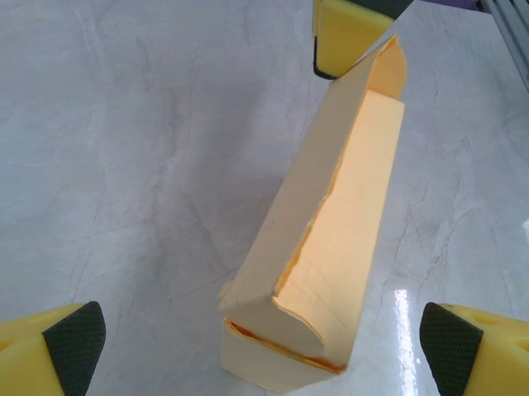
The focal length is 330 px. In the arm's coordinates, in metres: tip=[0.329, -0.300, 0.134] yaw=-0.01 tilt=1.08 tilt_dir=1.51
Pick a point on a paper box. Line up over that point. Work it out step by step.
Paper box: pixel (291, 305)
Where the gripper would land: (261, 324)
Offset right in the picture ≈ 0.008 m
Offset up in the picture ≈ 0.003 m
Picture right, in the arm's axes = (cos(yaw), sin(yaw)) = (cos(-0.01), sin(-0.01)) = (1.000, -0.010)
Picture up, in the arm's axes = (-sin(yaw), cos(yaw)) = (0.010, 1.000)
Move = offset right · picture right + offset up · picture up = 0.008 · (1.000, -0.010) + 0.003 · (0.010, 1.000) = (0.008, 0.003) m
Target = tip + move = (0.329, -0.300) + (0.008, 0.003) = (0.337, -0.297) m
Length of the move = √(0.008² + 0.003²) = 0.009 m
Lined up before moving (within 0.02 m)? 0.009 < 0.02, so yes
